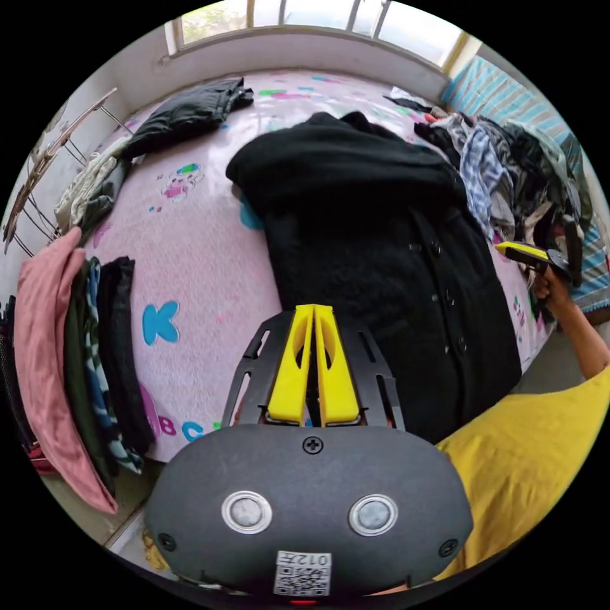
Work out how far the spot at (339, 293) is from the camera's viewpoint. Use inches.
=> 10.7 inches.
If I drew a straight line from the spot at (339, 293) to the spot at (281, 259), how long would it be in inches?
=> 4.0 inches.
Depth estimate for the spot at (211, 330), please. Use inches.
=> 10.6 inches.
